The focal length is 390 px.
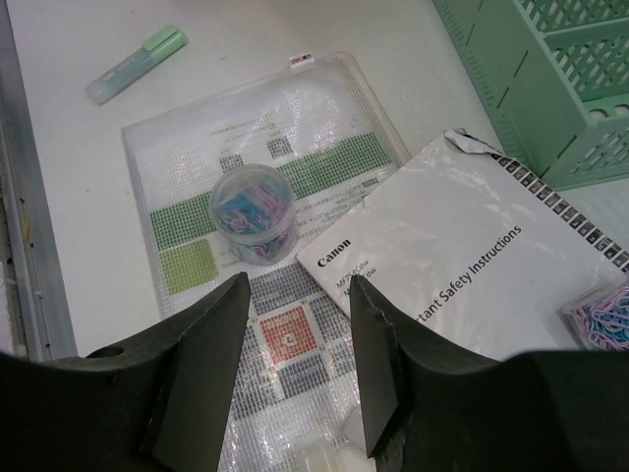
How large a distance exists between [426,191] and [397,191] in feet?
0.073

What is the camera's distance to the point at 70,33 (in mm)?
432

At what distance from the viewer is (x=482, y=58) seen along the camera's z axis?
34.5cm

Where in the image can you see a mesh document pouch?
[197, 167]

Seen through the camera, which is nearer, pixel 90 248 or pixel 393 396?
pixel 393 396

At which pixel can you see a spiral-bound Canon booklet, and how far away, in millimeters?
(461, 245), 286 millimeters

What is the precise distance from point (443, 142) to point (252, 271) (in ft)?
0.610

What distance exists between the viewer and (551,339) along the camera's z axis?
0.259 meters

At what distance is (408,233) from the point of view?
29.2 centimetres

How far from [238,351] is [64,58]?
0.446 meters

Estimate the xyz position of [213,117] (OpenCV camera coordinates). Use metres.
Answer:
(-0.096, -0.118, 0.366)

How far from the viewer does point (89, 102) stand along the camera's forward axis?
15.24 inches

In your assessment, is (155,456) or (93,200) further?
(93,200)

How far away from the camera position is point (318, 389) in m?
0.263

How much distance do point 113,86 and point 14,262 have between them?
0.627 ft

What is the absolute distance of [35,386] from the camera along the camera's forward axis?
0.136ft

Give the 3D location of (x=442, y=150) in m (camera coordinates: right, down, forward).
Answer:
(0.103, -0.073, 0.310)

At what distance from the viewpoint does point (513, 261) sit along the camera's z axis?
27.9 centimetres

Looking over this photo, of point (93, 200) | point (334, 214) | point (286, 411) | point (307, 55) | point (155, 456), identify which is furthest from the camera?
point (307, 55)
